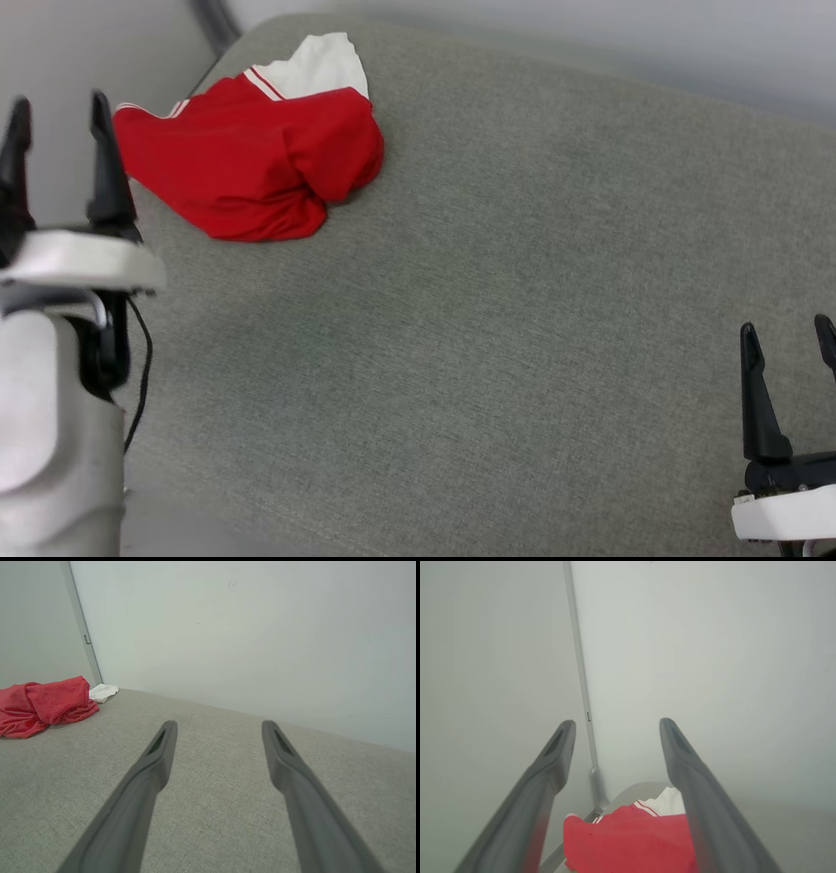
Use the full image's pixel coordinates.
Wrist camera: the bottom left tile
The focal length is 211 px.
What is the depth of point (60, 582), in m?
0.739
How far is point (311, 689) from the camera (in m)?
0.508
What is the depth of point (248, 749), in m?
0.309
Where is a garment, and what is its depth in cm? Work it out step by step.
Position in the image: (37, 706)
Edges: (30, 682), (44, 729)
Size in the image = sqrt((44 - 30)**2 + (729 - 682)**2) = 49 px
True size ~ 8.6 cm
Depth = focal length * true size / size in the image = 211 * 8.6 / 49 = 37.0 cm
